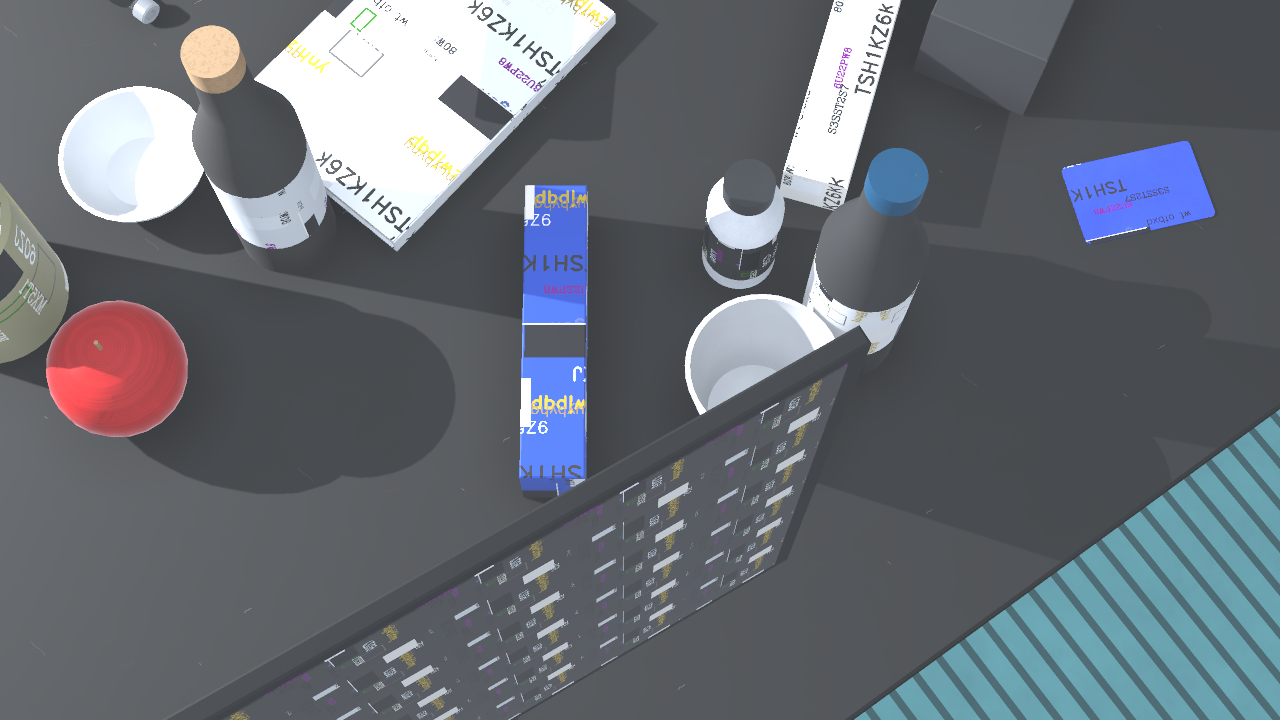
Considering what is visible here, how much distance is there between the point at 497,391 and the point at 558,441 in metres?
0.076

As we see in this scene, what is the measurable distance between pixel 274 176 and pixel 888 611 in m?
0.433

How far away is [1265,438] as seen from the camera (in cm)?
202.3

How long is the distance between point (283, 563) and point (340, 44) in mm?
337

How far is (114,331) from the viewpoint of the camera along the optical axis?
3.427 ft

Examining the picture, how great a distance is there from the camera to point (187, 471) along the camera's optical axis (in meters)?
1.093

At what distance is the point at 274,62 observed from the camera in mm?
1165

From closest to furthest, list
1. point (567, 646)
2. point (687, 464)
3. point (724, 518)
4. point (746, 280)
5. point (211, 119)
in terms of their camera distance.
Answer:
point (687, 464)
point (724, 518)
point (567, 646)
point (211, 119)
point (746, 280)

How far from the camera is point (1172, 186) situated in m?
1.158

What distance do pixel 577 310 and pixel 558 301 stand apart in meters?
0.013

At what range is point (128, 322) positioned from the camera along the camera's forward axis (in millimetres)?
1050

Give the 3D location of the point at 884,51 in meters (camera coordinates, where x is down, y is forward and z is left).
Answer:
(-0.194, 1.145, -0.154)

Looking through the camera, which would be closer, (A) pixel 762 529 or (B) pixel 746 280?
(A) pixel 762 529

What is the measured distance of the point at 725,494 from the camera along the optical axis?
727 millimetres

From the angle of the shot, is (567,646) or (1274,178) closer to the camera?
(567,646)

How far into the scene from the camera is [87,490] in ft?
3.573

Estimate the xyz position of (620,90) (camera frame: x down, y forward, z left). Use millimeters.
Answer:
(-174, 1178, 13)
